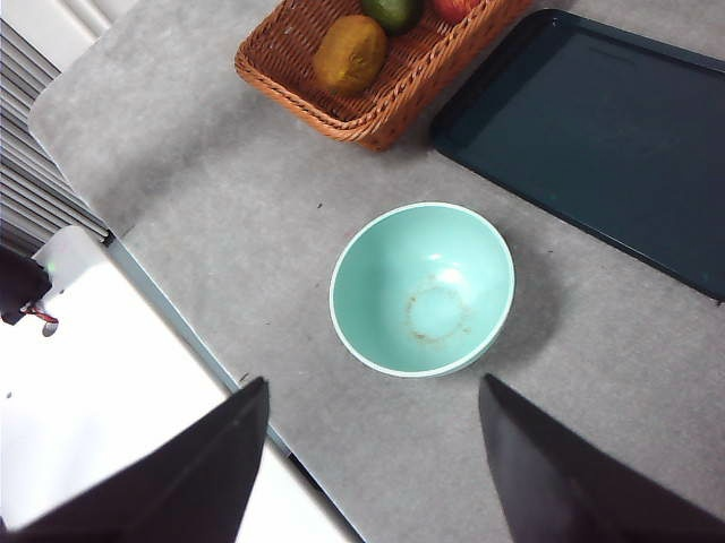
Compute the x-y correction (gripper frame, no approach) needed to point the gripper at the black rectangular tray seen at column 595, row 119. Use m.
The gripper should go 0.170 m to the right and 0.038 m up.
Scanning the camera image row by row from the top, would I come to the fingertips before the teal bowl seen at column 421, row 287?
No.
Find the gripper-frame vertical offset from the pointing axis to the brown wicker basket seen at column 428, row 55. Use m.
The gripper's vertical error to the brown wicker basket seen at column 428, row 55, expressed in its own frame, is 0.083 m up.
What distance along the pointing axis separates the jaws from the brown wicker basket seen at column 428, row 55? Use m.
Looks like 0.324 m.
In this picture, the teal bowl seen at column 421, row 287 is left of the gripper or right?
Right!
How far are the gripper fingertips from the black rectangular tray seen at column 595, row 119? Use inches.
About 13.7 in.
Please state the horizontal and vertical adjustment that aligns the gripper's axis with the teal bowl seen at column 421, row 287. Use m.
Aligning the claw with the teal bowl seen at column 421, row 287 in the end effector's frame takes 0.037 m to the right and 0.078 m down.
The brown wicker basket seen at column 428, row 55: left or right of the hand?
The brown wicker basket seen at column 428, row 55? right.
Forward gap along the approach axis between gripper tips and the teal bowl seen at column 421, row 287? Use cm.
I'd say 24.6 cm.
